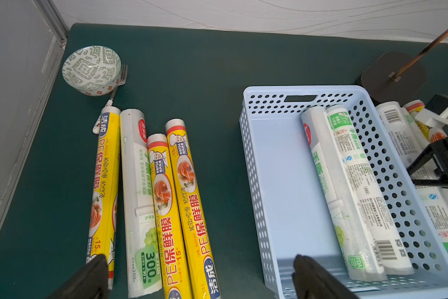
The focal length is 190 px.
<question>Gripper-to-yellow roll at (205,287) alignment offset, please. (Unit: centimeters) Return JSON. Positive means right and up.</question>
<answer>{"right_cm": 0.2, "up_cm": -19.0}</answer>
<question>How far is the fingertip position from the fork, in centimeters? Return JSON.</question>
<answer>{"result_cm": 43.2}</answer>
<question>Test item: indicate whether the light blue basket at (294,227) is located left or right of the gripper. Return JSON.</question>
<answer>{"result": "right"}</answer>
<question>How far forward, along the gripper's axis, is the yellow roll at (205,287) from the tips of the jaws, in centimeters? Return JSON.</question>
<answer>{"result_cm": 10.3}</answer>
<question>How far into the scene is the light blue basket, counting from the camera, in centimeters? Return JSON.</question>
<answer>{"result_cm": 34.5}</answer>
